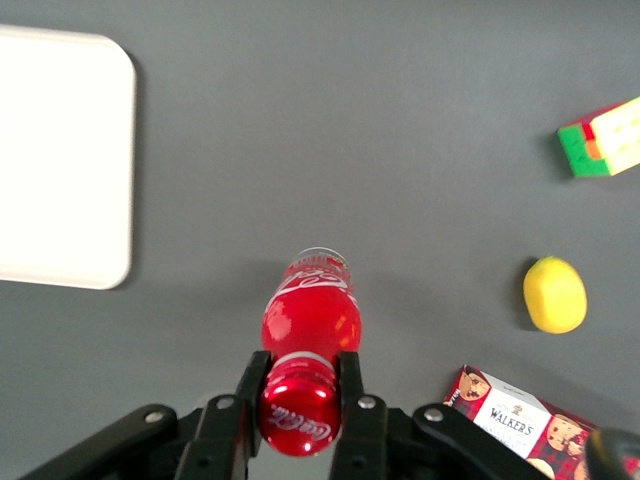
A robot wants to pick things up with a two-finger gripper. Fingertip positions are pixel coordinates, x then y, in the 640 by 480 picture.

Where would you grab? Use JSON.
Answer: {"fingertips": [[509, 302], [584, 280]]}

